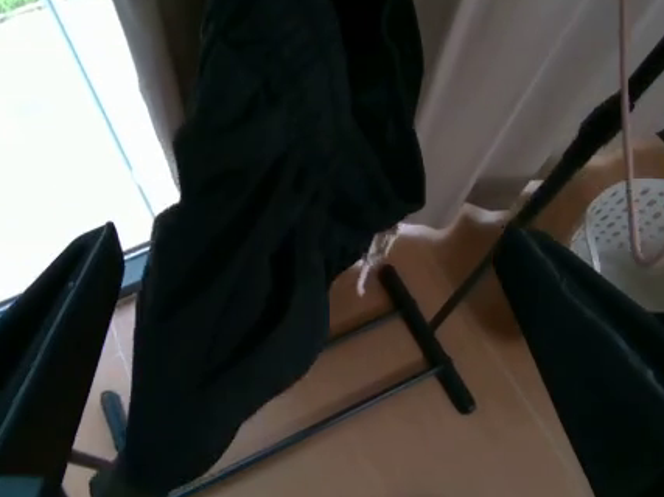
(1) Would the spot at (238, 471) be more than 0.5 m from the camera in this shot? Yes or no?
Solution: Yes
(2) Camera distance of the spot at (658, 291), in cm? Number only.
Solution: 132.0
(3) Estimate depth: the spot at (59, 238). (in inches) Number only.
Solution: 41.6
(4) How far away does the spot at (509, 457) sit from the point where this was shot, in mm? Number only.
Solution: 1205
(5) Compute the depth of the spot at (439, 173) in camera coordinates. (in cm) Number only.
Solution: 105.5
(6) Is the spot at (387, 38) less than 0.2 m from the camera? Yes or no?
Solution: No
